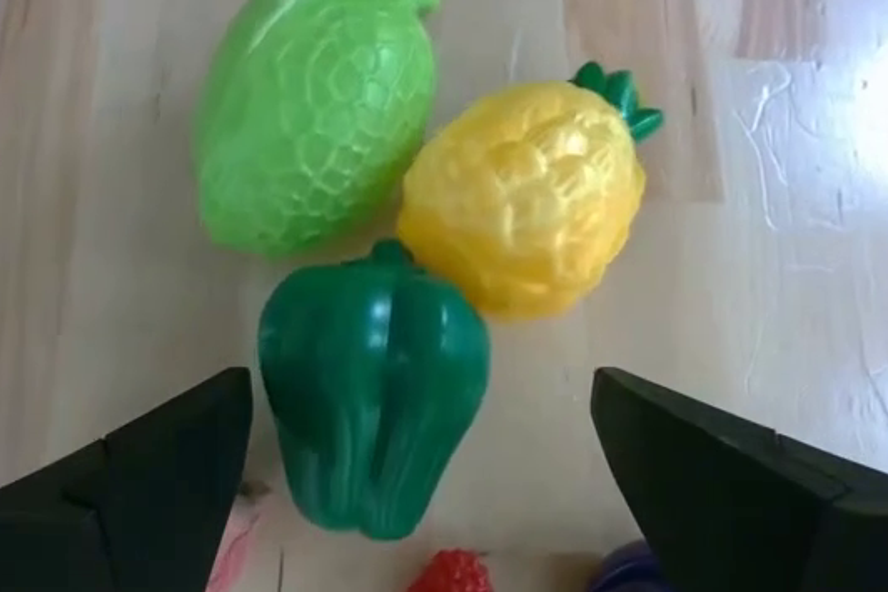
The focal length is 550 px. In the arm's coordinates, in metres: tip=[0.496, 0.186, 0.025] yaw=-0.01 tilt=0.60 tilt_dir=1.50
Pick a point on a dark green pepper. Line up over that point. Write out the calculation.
Dark green pepper: at (354, 361)
Where the gripper would land: (436, 390)
Gap right in the image ≈ -0.016 m
Gap up in the image ≈ 0.004 m
Image right, in the arm's axes = (cos(yaw), sin(yaw)) = (cos(-0.01), sin(-0.01)) = (1.000, -0.010)
Image up, in the arm's axes = (-sin(yaw), cos(yaw)) = (0.010, 1.000)
Move = gap right × image right + gap up × image up = -0.016 × (1.000, -0.010) + 0.004 × (0.010, 1.000) = (-0.016, 0.004) m
Goal = tip + move = (0.496, 0.186) + (-0.016, 0.004) = (0.480, 0.190) m
Distance to move = √((-0.016)² + 0.004²) = 0.016 m
Already lined up (within 0.02 m)? 0.016 < 0.02, so yes
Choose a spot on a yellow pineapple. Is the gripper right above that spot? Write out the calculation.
Yellow pineapple: at (533, 199)
Where the gripper would land: (436, 390)
Gap right in the image ≈ 0.016 m
Gap up in the image ≈ 0.033 m
Image right, in the arm's axes = (cos(yaw), sin(yaw)) = (cos(-0.01), sin(-0.01)) = (1.000, -0.010)
Image up, in the arm's axes = (-sin(yaw), cos(yaw)) = (0.010, 1.000)
Move = gap right × image right + gap up × image up = 0.016 × (1.000, -0.010) + 0.033 × (0.010, 1.000) = (0.016, 0.033) m
Goal = tip + move = (0.496, 0.186) + (0.016, 0.033) = (0.512, 0.219) m
Distance to move = √(0.016² + 0.033²) = 0.037 m
Lined up (within 0.02 m)? 0.037 ≥ 0.02, so no
